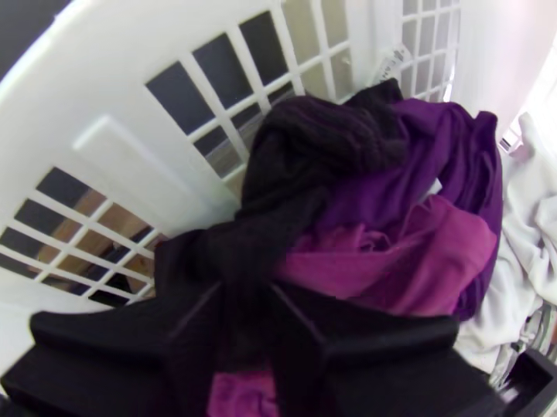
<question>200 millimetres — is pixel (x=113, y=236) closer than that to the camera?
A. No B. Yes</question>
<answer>B</answer>
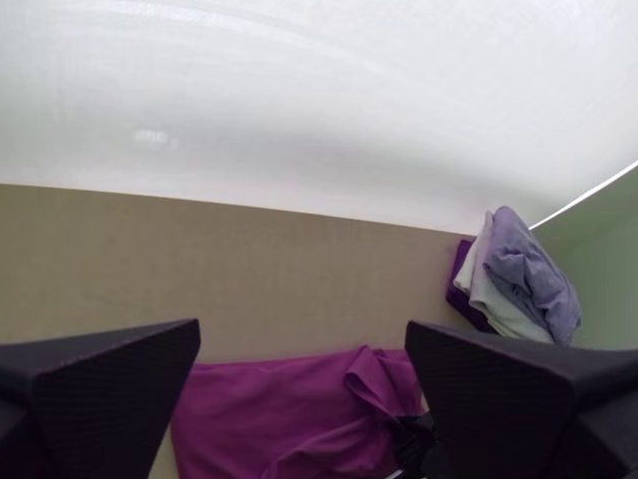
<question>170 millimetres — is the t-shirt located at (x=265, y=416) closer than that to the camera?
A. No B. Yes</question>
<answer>A</answer>
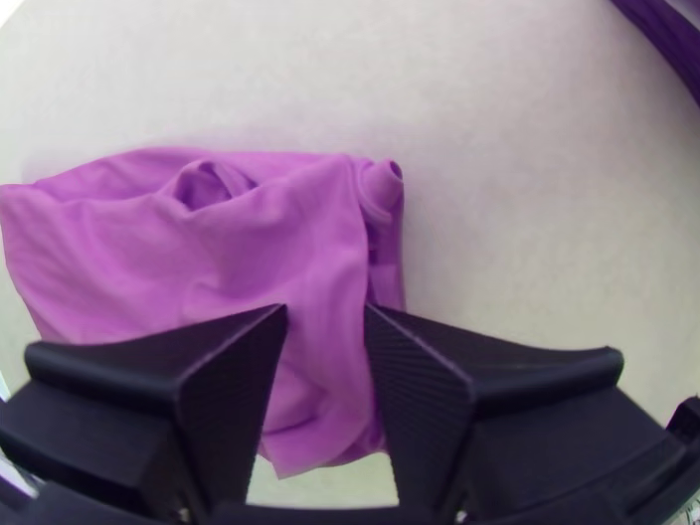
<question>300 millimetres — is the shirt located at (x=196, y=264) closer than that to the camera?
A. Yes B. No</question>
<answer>A</answer>
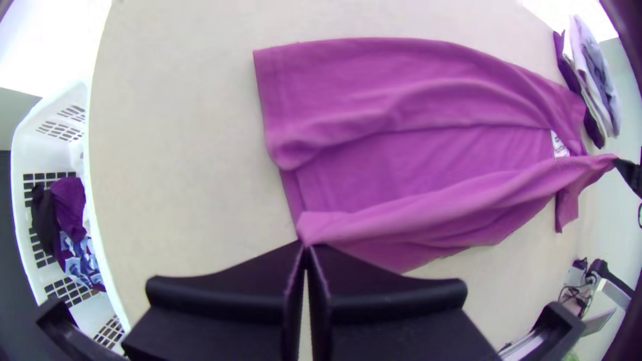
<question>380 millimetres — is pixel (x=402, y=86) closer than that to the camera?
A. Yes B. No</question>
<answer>A</answer>
